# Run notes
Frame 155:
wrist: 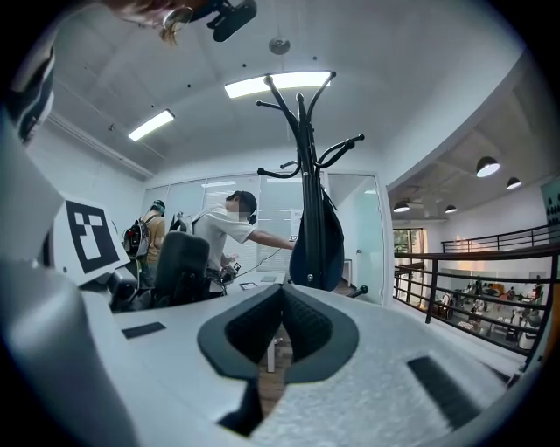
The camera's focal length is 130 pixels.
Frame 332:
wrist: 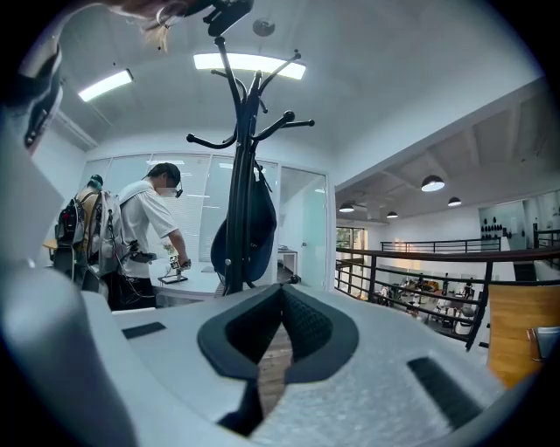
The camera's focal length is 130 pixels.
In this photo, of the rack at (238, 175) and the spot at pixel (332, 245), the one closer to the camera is the rack at (238, 175).
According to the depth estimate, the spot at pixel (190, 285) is 84 cm from the camera.
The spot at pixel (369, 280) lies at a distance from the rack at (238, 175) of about 206 cm.
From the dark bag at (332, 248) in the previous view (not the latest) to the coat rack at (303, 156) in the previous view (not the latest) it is 26 cm.
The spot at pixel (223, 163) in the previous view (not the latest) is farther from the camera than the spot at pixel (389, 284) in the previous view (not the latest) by 73 cm.
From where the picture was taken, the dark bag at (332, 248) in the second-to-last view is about 33 cm away.
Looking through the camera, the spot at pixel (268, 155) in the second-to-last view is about 228 cm away.
